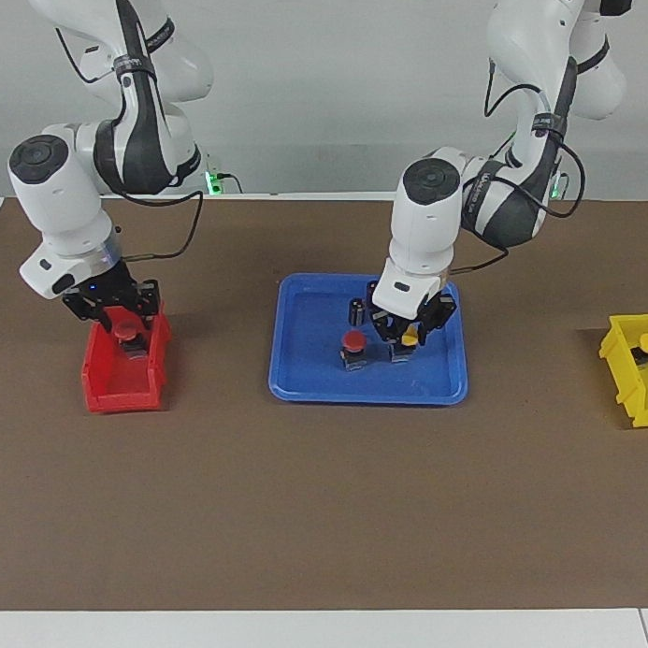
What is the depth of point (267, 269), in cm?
113.3
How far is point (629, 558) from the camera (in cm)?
82.6
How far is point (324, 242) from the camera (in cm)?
117.1
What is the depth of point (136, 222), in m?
1.199
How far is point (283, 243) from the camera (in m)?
1.171
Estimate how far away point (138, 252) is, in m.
1.145
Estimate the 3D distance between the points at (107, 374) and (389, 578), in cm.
56.1
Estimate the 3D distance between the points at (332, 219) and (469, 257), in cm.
29.7
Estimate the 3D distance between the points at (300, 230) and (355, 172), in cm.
86.4
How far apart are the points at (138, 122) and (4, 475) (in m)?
0.579
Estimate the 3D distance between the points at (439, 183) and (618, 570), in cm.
60.3
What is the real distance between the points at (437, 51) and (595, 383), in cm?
109.4
